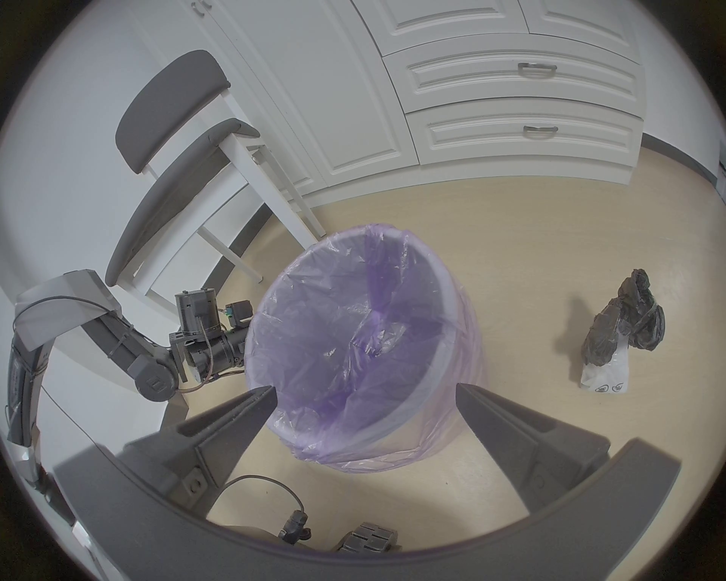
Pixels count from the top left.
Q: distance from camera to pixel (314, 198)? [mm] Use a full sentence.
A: From where the picture was taken, pixel (314, 198) is about 889 mm away.
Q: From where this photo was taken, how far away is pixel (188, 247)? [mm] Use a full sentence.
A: Pixel (188, 247) lies at roughly 785 mm from the camera.
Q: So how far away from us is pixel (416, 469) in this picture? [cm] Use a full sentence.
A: The camera sees pixel (416, 469) at a depth of 24.5 cm.
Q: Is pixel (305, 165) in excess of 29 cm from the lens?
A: Yes
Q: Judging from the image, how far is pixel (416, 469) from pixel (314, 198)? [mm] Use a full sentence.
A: A string stretched from pixel (416, 469) to pixel (314, 198) would measure 1032 mm.
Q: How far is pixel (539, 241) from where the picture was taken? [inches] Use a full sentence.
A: Pixel (539, 241) is at a depth of 14.2 in.
